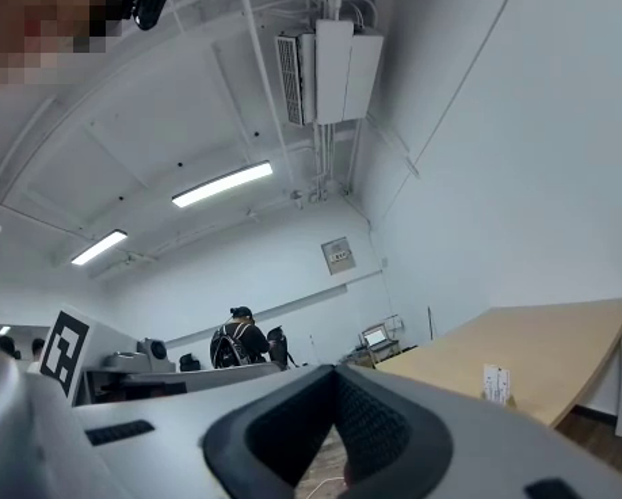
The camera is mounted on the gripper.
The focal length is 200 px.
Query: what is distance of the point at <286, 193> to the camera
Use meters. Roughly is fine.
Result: 3.43 meters
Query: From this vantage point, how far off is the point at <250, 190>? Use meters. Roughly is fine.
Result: 3.26 meters
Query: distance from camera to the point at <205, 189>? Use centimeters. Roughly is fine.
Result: 218 centimeters
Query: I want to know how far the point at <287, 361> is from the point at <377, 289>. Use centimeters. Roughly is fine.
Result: 182 centimeters
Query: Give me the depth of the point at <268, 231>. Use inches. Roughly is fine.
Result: 143 inches
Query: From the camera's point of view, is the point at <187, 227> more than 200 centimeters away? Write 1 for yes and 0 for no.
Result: 1
